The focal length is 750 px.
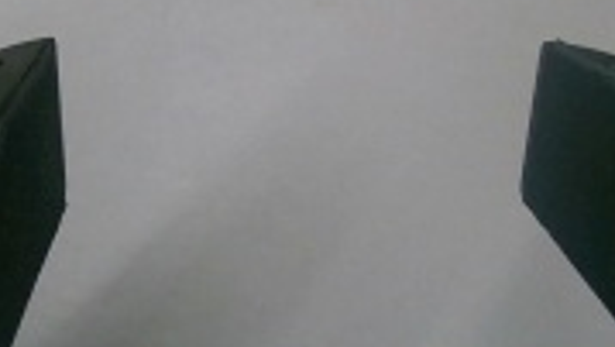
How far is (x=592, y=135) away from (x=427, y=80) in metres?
0.086

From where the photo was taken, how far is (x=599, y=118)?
9.3 centimetres

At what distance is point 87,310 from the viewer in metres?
0.134

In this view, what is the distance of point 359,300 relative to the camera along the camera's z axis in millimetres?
146

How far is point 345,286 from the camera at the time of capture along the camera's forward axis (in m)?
0.147

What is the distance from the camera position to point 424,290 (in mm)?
151

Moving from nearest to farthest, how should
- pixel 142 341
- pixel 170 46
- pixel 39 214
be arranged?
pixel 39 214 < pixel 142 341 < pixel 170 46

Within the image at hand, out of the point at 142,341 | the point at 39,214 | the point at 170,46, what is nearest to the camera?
the point at 39,214

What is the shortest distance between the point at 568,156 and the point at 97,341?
0.083m

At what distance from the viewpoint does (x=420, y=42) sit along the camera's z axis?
0.183 m

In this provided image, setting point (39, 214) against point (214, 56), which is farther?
point (214, 56)

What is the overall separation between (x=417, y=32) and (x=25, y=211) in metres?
0.124

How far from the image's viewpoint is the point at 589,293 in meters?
0.159

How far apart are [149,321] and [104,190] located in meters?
0.027

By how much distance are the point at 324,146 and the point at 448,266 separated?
1.36 inches

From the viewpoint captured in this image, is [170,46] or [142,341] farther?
[170,46]

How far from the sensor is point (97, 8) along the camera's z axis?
0.166 m

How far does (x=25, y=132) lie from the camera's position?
0.270 feet

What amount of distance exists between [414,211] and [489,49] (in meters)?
0.052

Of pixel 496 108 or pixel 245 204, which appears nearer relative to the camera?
pixel 245 204

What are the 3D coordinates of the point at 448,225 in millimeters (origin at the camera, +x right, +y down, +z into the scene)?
(28, 10, 159)

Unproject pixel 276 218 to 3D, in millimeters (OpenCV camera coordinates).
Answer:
(-7, 9, 151)

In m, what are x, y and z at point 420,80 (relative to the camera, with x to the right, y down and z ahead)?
(0.026, -0.022, 0.177)
